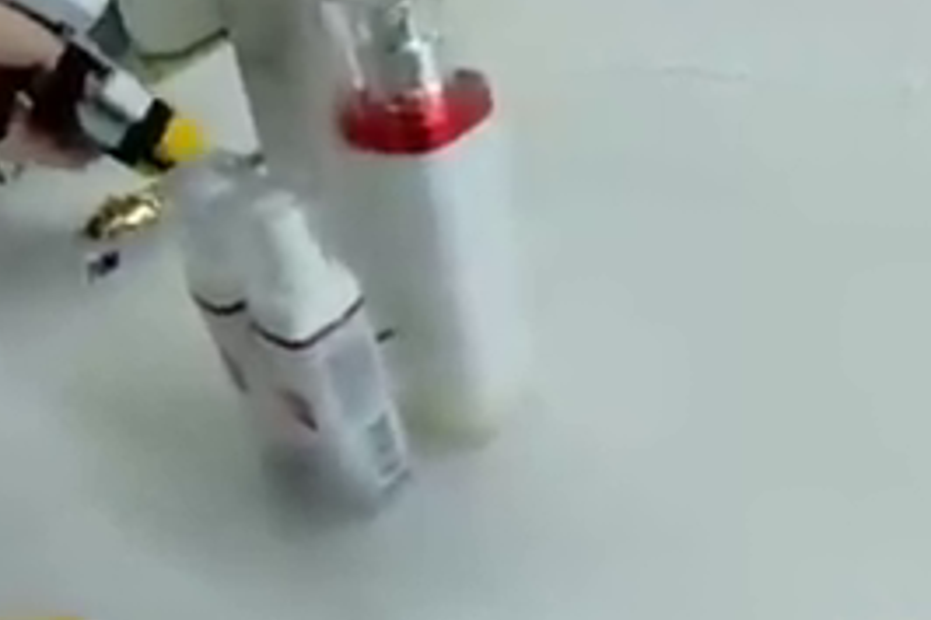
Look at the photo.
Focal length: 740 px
Prompt: Hey, how wide's the smaller bottle @ (x=341, y=443)?
Response: I'd estimate 3.5 cm.

Prompt: Along the viewing direction, how far away is the smaller bottle @ (x=341, y=443)?
Response: The depth is 22.9 cm.

